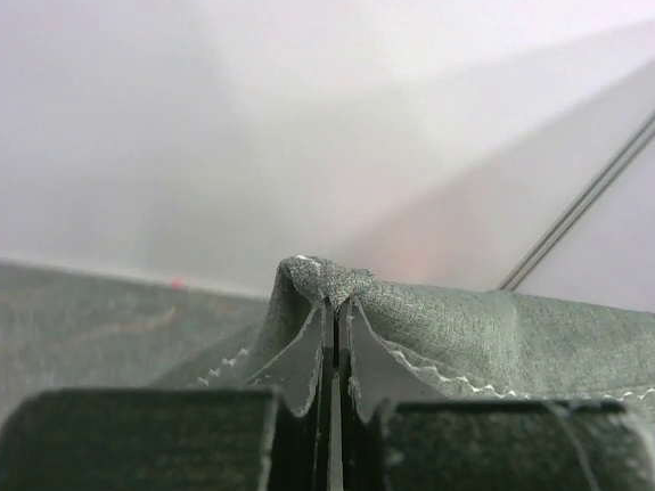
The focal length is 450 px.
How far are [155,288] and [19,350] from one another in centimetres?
24.0

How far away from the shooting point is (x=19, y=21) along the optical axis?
0.56 meters

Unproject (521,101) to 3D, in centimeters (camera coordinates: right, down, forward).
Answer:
(35.4, -26.3, 80.5)

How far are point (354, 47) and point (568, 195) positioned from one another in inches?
24.77

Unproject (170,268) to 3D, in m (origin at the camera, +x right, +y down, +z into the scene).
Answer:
(-0.300, 0.044, 0.861)

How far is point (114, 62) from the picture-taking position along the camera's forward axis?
0.61 meters

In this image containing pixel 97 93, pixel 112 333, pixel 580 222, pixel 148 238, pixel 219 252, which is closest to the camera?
pixel 97 93

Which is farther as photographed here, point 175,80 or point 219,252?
point 219,252

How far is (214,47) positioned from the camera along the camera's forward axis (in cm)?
63.0

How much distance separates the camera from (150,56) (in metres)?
0.62

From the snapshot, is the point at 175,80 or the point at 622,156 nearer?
the point at 175,80

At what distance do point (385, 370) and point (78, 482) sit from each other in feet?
0.20

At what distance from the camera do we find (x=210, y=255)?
866mm

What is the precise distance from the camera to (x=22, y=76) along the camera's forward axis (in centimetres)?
59.8

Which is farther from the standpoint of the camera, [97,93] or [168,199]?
[168,199]

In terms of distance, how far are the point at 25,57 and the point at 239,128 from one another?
28.7cm

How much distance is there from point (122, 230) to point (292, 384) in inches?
31.01

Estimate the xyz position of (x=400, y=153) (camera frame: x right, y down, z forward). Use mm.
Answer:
(134, -169, 818)

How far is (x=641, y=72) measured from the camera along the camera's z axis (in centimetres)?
81.9

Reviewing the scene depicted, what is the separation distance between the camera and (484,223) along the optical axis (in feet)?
3.26

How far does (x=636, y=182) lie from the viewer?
35.56 inches

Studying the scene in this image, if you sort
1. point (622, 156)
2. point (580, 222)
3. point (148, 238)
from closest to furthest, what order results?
point (148, 238) → point (622, 156) → point (580, 222)

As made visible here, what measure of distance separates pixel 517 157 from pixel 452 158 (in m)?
0.15
